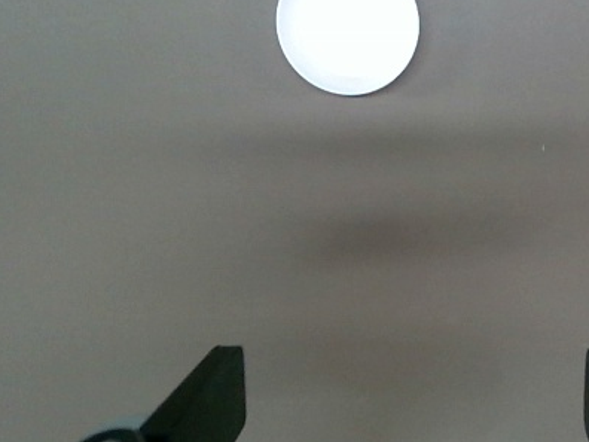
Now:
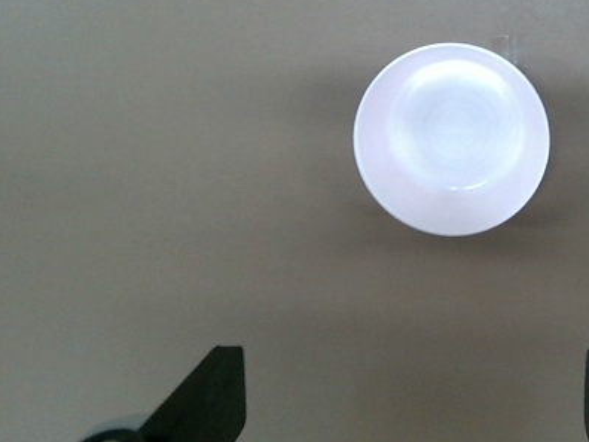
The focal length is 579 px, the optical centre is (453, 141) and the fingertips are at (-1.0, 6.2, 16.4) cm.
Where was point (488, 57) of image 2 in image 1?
out of view
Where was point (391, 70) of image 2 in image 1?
out of view
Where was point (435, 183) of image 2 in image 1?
[340, 60]
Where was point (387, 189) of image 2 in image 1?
[305, 62]
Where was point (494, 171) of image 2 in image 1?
[383, 51]
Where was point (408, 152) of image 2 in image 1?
[319, 39]
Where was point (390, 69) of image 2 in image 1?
out of view
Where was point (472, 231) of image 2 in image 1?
[369, 88]
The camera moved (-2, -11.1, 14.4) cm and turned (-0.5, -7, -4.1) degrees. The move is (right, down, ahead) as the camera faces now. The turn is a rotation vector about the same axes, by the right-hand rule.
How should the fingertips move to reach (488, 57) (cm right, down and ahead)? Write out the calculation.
Same point in image 1: out of view, so can't triangulate
Estimated depth ~ 34.7 cm
Right of the camera = (x - centre x) * depth / focal length = (488 - 453) * 34.7 / 579 = 2.1 cm
Down from the camera = (y - centre y) * depth / focal length = (57 - 141) * 34.7 / 579 = -5.0 cm
From the fingertips = (right, down, depth) - fingertips = (2.1, -5.0, 34.7) - (-1.0, 6.2, 16.4) = (3.1, -11.2, 18.3) cm
Between the fingers? no
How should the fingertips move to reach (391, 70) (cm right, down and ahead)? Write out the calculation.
Same point in image 1: out of view, so can't triangulate
Estimated depth ~ 34.8 cm
Right of the camera = (x - centre x) * depth / focal length = (391 - 453) * 34.8 / 579 = -3.7 cm
Down from the camera = (y - centre y) * depth / focal length = (70 - 141) * 34.8 / 579 = -4.3 cm
From the fingertips = (right, down, depth) - fingertips = (-3.7, -4.3, 34.8) - (-1.0, 6.2, 16.4) = (-2.7, -10.5, 18.4) cm
Between the fingers? no
